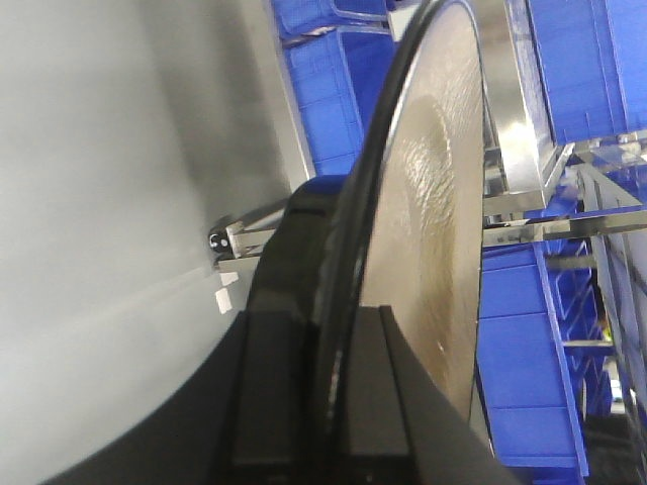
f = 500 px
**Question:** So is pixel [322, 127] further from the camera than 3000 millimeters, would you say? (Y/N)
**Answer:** N

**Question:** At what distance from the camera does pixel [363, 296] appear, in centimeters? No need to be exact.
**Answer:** Pixel [363, 296] sits about 15 centimeters away.

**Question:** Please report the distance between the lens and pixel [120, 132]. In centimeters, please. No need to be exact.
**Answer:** Close to 118 centimeters.

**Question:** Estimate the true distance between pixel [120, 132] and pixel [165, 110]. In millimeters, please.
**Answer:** Best guess: 175 millimeters.

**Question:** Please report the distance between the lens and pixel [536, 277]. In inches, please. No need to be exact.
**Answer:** It's about 45 inches away.

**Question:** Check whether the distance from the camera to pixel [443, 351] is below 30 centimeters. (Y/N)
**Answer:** Y

